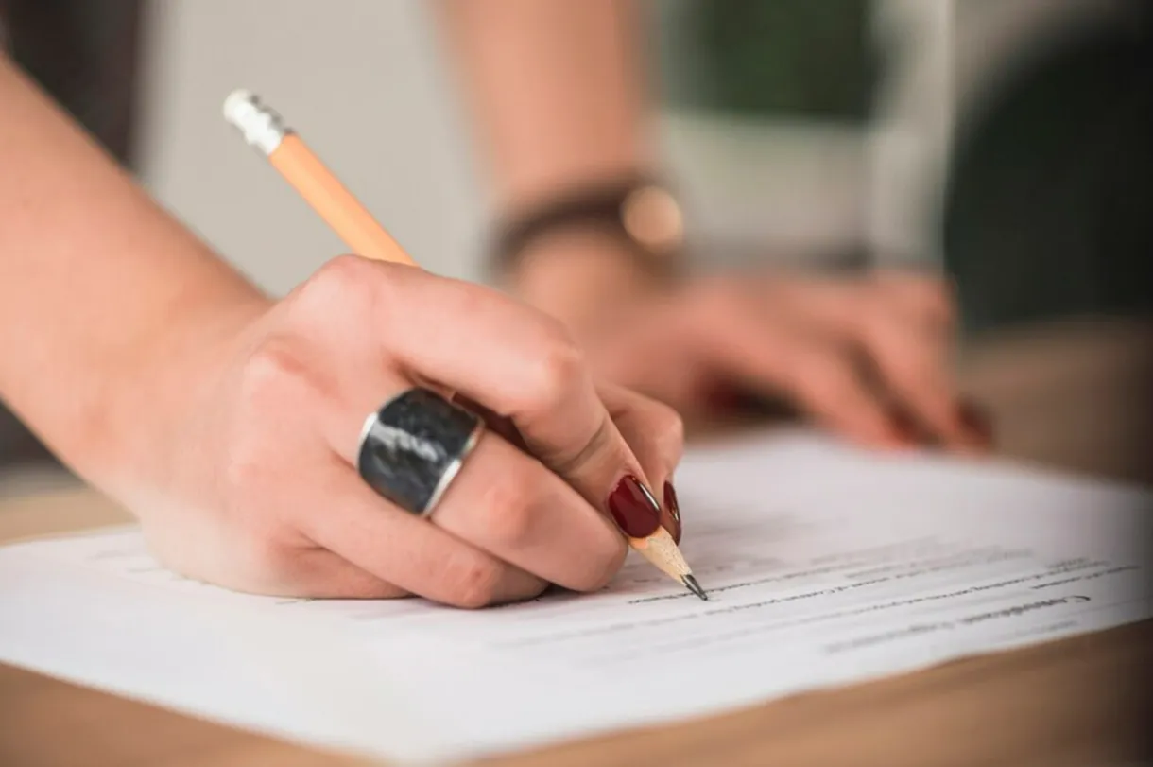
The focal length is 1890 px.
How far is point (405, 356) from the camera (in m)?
0.338
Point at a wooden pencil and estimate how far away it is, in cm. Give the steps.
Location: (379, 250)
Edge pixels: (231, 94), (705, 595)
Size in the image = sqrt((705 - 231)^2 + (595 - 94)^2) = 690 px
Physical size: about 14.1 cm
Distance = focal length * physical size / size in the image = 1890 * 14.1 / 690 = 38.6 cm
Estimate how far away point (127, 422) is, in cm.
38.6
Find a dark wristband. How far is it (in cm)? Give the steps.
Location: (603, 215)
Edge pixels: (497, 233), (681, 219)
Size in the image = sqrt((681 - 497)^2 + (233 - 219)^2) = 185 px
Physical size: about 6.8 cm
Distance = focal length * physical size / size in the image = 1890 * 6.8 / 185 = 69.5 cm
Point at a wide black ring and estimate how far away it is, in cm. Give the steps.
Location: (417, 447)
Edge pixels: (377, 492), (456, 405)
Size in the image = sqrt((456 - 377)^2 + (492 - 405)^2) = 118 px
Physical size: about 2.1 cm
Distance = focal length * physical size / size in the image = 1890 * 2.1 / 118 = 33.6 cm
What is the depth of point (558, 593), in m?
0.366
